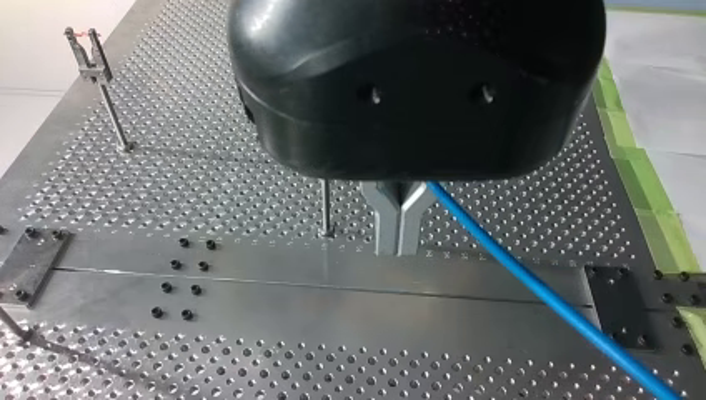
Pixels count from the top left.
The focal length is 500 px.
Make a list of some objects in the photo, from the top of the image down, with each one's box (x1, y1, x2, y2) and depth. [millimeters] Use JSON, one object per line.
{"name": "metal post with clamp", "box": [65, 27, 133, 152], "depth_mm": 582}
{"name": "thin metal post", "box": [98, 83, 132, 152], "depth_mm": 668}
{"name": "thin metal post", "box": [320, 178, 333, 237], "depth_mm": 584}
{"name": "black metal bracket", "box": [0, 227, 72, 307], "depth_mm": 532}
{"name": "black metal bracket", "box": [584, 267, 659, 350], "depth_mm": 522}

